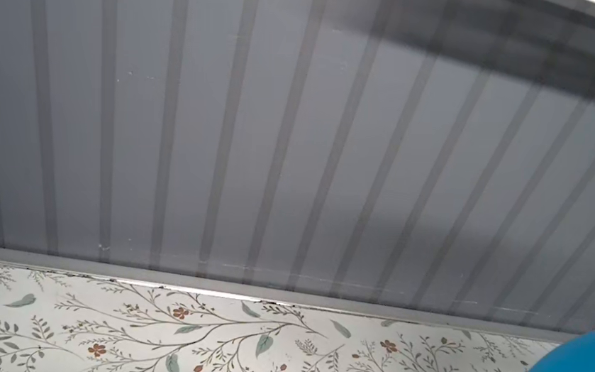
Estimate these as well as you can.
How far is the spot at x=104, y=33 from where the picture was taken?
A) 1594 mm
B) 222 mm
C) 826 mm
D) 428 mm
D
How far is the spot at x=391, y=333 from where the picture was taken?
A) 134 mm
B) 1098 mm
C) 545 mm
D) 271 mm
C
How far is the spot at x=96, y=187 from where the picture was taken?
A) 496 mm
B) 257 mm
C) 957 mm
A
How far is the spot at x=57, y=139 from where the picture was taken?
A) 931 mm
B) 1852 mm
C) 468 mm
C
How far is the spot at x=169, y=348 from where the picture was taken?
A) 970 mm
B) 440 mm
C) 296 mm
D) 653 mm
B
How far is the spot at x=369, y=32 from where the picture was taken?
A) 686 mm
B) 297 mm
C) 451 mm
C
